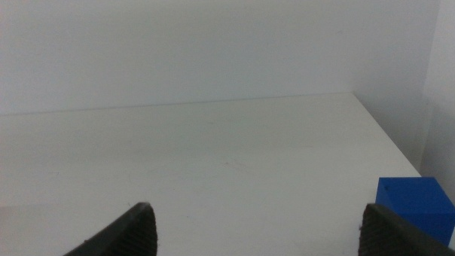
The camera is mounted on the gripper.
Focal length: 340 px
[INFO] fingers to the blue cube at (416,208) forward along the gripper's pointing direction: 14.4 cm
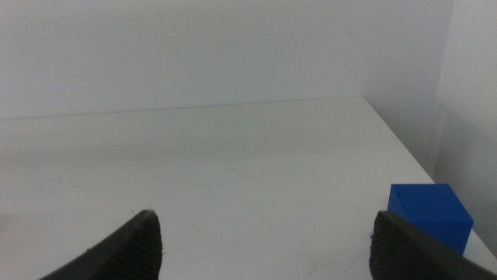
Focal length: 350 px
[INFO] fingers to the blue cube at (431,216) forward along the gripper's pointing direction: 14.3 cm
